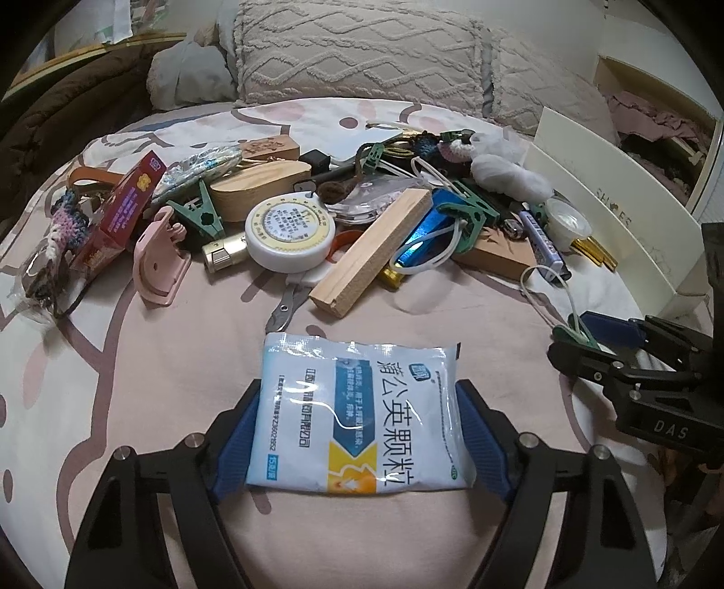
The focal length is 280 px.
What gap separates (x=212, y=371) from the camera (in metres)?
0.112

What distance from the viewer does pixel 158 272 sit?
0.129 meters

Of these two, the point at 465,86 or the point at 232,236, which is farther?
the point at 465,86

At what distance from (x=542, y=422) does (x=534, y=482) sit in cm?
6.7

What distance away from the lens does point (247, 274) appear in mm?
153

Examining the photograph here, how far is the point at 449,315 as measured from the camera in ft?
0.470

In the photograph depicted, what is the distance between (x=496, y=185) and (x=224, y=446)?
0.797 feet

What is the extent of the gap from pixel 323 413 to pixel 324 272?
0.080 meters

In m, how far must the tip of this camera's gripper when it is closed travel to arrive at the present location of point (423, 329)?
0.042

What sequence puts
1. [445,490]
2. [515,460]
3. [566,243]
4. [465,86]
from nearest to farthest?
[515,460] → [445,490] → [566,243] → [465,86]

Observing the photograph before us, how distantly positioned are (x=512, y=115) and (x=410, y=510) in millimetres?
923

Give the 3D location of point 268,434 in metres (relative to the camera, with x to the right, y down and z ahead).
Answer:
(-0.033, 0.044, 0.089)

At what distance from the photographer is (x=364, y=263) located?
0.138m

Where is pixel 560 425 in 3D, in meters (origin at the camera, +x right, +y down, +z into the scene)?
(0.100, 0.056, 0.103)

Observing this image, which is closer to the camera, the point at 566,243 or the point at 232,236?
the point at 232,236

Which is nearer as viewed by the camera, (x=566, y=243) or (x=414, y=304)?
(x=414, y=304)

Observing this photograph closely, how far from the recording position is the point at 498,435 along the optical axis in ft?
0.241

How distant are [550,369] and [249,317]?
16.4 centimetres

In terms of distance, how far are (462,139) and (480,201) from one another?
0.096 m

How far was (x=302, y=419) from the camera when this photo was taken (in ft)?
0.311

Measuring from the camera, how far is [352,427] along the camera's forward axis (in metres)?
0.096

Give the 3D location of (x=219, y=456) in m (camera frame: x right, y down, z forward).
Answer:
(-0.041, 0.042, 0.066)

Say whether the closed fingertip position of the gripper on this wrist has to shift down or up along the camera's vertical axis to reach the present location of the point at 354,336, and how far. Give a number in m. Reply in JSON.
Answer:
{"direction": "up", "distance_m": 0.023}

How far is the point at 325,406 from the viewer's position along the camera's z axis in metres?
0.100

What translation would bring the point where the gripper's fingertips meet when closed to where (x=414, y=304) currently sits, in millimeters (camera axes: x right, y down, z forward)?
(30, -39, 16)

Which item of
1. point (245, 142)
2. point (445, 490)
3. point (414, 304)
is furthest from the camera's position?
point (245, 142)

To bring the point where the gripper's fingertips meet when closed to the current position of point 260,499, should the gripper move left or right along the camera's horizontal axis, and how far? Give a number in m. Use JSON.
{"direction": "left", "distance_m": 0.036}
